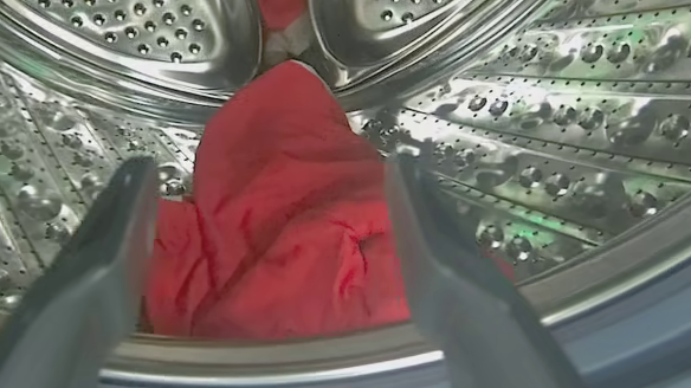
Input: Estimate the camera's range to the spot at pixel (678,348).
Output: roughly 18.1cm
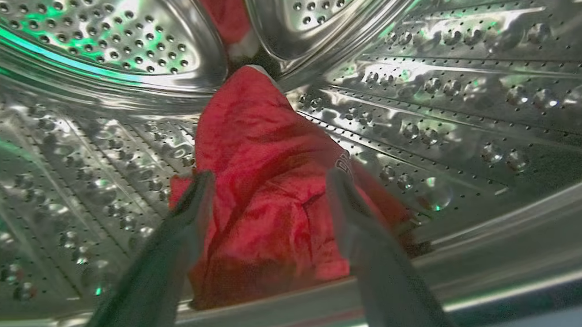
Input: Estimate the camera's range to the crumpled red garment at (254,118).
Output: roughly 25.6cm
